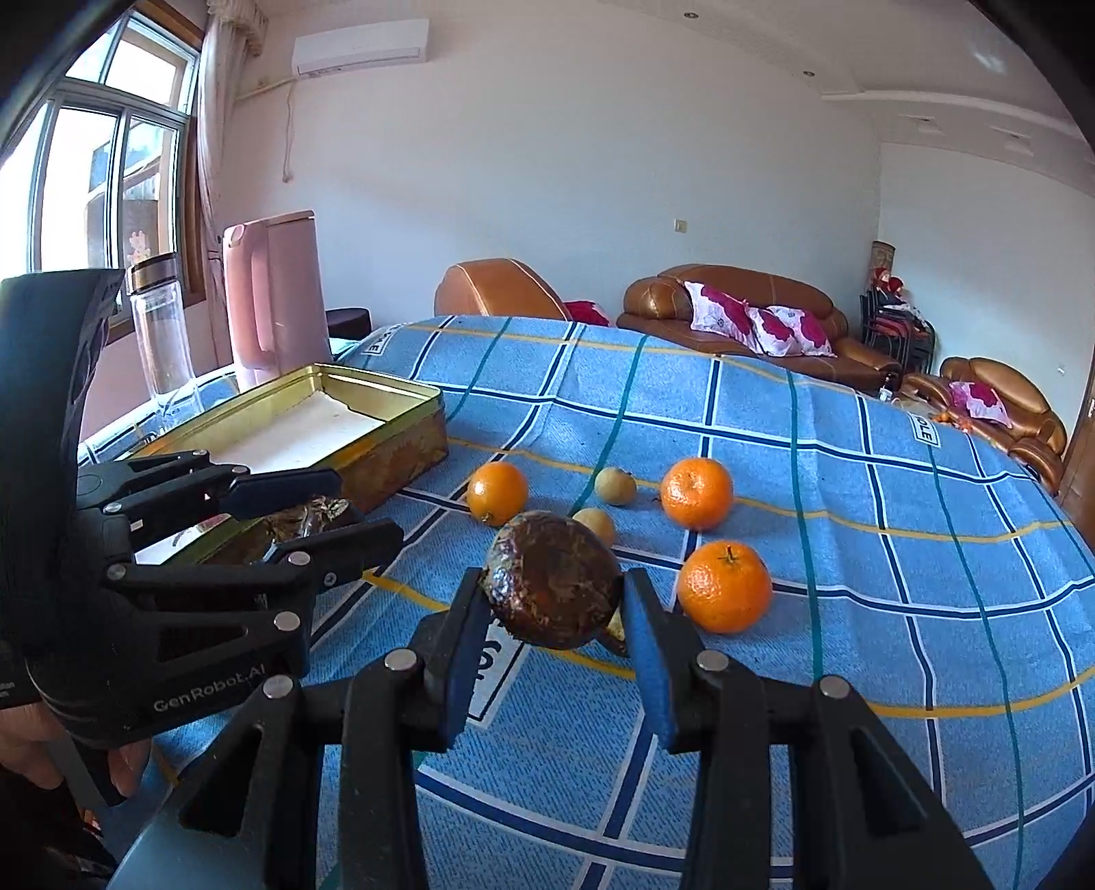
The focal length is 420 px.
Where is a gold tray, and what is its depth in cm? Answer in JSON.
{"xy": [408, 440], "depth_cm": 28.1}
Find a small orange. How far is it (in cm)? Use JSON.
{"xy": [724, 585], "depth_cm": 17.6}
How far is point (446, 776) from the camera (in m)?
0.12
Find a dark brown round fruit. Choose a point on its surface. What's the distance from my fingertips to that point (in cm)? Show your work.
Where the fingertips would meet: pixel (555, 587), depth ≈ 12.9 cm
Dark brown round fruit: pixel (553, 585), depth ≈ 10.3 cm
Ahead = object depth − fingertip depth = 10.3 − 12.9 = -2.6 cm
Right of the fingertips ≈ -0.1 cm
Down from the fingertips ≈ -0.8 cm
Distance = √(ahead² + right² + down²) = √((-2.6)² + (-0.1)² + (-0.8)²) = 2.7 cm
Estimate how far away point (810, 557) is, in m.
0.23
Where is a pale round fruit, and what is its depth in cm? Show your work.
Position in the image: (614, 483)
Edge pixels: (594, 486), (636, 486)
Span in pixels = 636 − 594 = 42 px
Actual span ≈ 2.7 cm
Distance from the camera = focal length × actual span / span in pixels = 420 × 2.7 / 42 = 27.0 cm
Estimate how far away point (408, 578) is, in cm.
21.0
